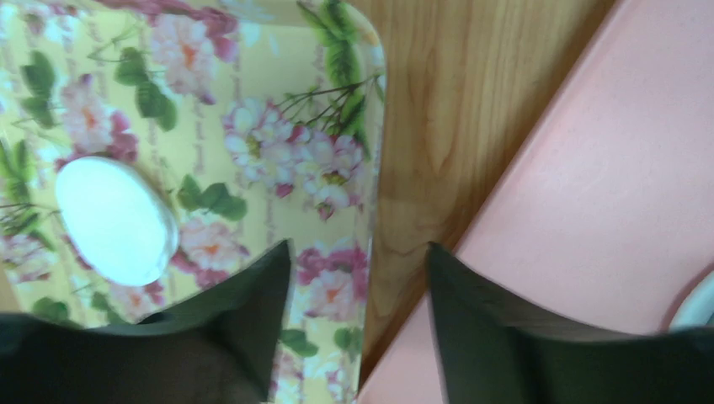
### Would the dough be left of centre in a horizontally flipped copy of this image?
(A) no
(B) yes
A

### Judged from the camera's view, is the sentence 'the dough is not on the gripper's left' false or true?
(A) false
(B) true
A

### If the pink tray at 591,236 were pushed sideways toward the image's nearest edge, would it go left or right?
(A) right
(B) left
A

